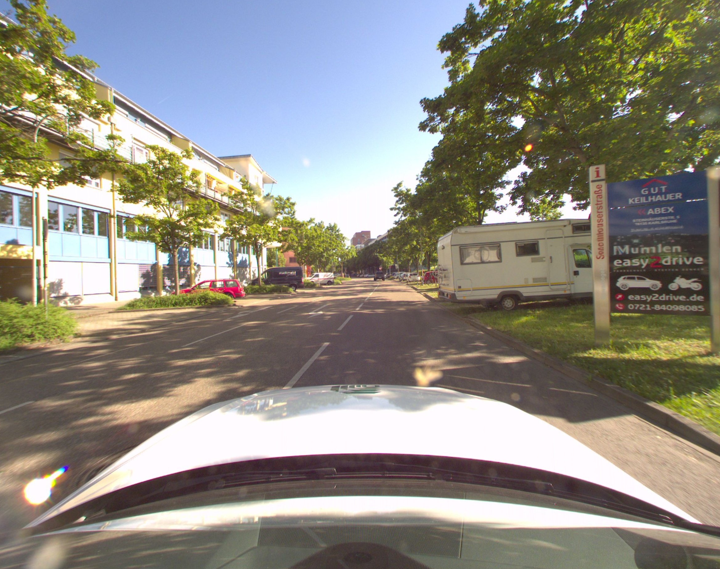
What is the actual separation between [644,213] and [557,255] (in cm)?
506

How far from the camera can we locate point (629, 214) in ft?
17.2

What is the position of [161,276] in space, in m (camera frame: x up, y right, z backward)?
(0.61, -15.85, -23.46)

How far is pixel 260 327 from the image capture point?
369 inches

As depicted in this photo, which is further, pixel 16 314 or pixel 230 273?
pixel 230 273

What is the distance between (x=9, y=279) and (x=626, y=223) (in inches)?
995

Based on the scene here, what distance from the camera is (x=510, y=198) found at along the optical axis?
17.5m

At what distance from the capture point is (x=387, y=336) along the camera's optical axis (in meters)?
7.32

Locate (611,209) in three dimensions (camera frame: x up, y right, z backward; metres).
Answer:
(1.30, 4.38, -5.33)

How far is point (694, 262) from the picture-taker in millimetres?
4934

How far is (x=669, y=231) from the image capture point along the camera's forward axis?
501cm

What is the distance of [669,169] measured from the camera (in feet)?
25.3

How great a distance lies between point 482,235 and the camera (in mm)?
10071

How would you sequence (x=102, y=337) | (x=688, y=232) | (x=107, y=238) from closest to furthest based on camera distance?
1. (x=688, y=232)
2. (x=102, y=337)
3. (x=107, y=238)

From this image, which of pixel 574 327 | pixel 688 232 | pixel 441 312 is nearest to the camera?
pixel 688 232

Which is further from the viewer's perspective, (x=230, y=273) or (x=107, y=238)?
(x=230, y=273)

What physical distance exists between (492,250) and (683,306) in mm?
5361

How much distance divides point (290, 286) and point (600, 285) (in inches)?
1031

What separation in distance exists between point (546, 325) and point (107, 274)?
24002mm

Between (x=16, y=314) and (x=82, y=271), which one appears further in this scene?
(x=82, y=271)

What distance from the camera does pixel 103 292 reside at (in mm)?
18750

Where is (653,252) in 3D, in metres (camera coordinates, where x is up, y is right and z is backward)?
(0.54, 4.86, -5.12)

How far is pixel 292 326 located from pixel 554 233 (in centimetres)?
889
